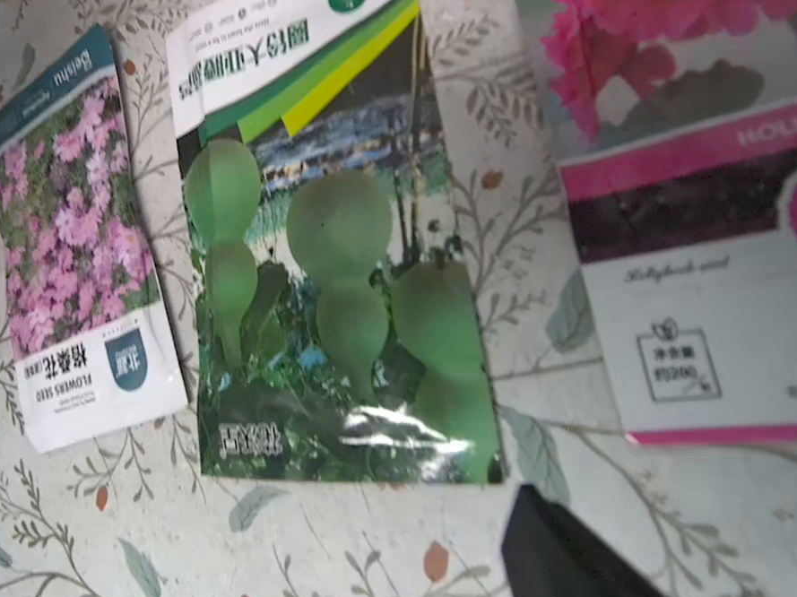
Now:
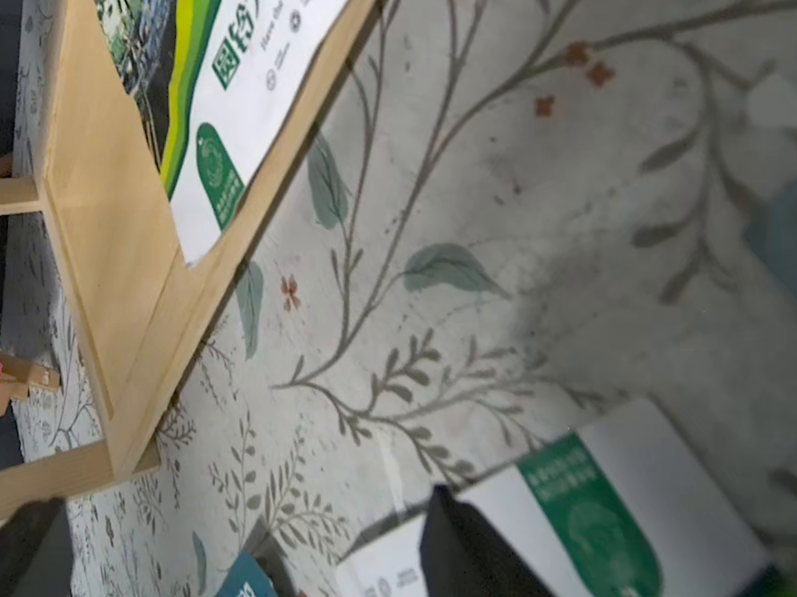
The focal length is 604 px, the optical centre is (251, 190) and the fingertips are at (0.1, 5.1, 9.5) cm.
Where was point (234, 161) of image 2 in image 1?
out of view
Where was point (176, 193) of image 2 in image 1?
out of view
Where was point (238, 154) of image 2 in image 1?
out of view
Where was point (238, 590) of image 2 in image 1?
[72, 59]
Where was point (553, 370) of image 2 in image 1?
out of view
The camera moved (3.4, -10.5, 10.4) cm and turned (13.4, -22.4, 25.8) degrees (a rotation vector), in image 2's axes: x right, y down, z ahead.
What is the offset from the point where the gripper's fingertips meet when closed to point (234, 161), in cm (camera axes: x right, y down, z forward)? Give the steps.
In image 1: out of view, so can't triangulate
Estimated depth ≈ 14.9 cm
Right of the camera = (x - centre x) * depth / focal length = (234 - 251) * 14.9 / 604 = -0.4 cm
Down from the camera = (y - centre y) * depth / focal length = (161 - 190) * 14.9 / 604 = -0.7 cm
From the fingertips = (right, down, depth) - fingertips = (-0.4, -0.7, 14.9) - (0.1, 5.1, 9.5) = (-0.5, -5.8, 5.4) cm
Would closing now pinch that exact spot? no
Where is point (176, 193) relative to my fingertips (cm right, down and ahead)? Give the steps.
In image 1: out of view, so can't triangulate
Estimated depth ≈ 17.6 cm
Right of the camera = (x - centre x) * depth / focal length = (176 - 251) * 17.6 / 604 = -2.2 cm
Down from the camera = (y - centre y) * depth / focal length = (193 - 190) * 17.6 / 604 = 0.1 cm
From the fingertips = (right, down, depth) - fingertips = (-2.2, 0.1, 17.6) - (0.1, 5.1, 9.5) = (-2.3, -5.0, 8.1) cm
Would closing now pinch that exact spot? no
